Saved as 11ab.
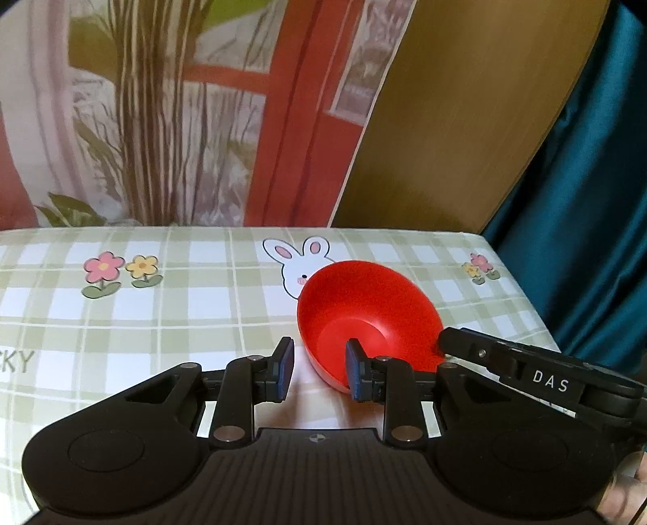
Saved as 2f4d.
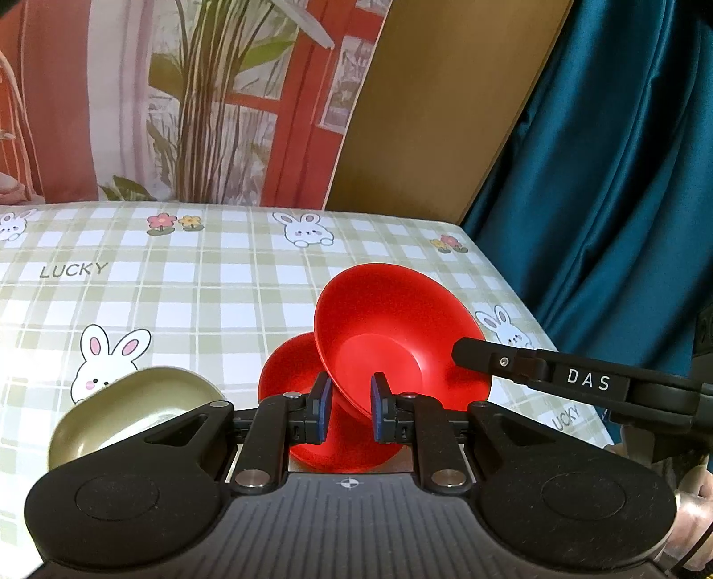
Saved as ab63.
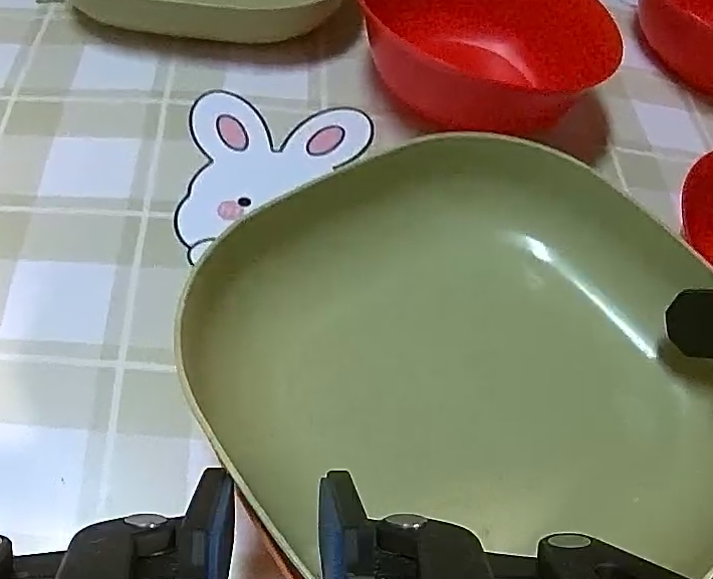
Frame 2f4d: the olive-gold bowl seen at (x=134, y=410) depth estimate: 18 centimetres
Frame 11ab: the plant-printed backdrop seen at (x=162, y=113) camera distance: 21 centimetres
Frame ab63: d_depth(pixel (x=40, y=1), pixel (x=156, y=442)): 11 centimetres
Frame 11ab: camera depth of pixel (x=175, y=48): 17 centimetres
